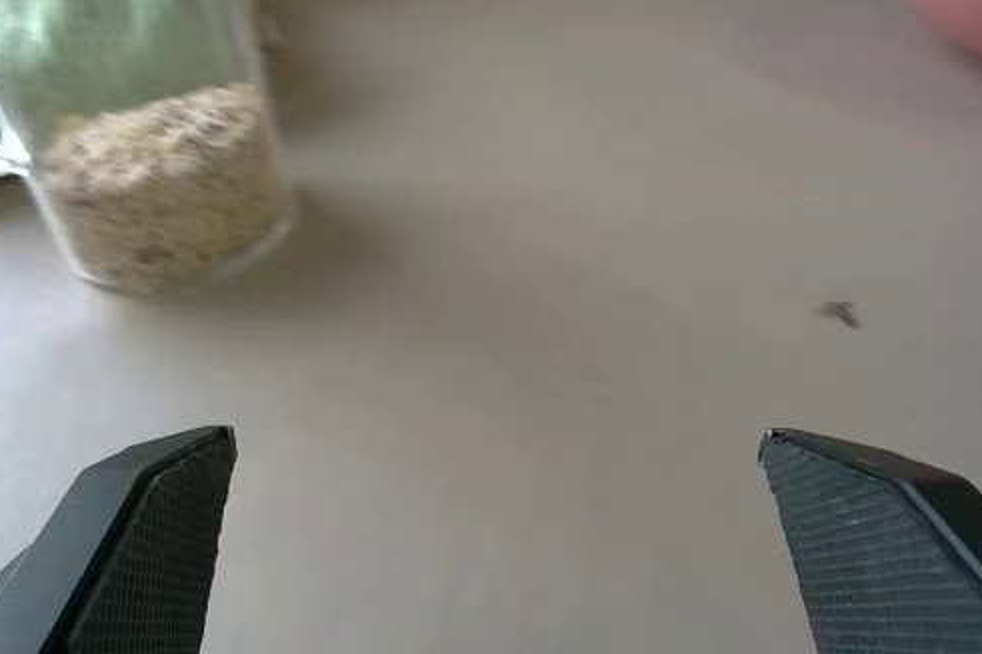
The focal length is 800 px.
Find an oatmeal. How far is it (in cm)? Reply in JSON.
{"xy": [163, 181], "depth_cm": 18.0}
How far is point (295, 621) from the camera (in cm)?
12.2
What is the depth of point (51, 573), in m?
0.07
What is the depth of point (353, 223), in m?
0.20
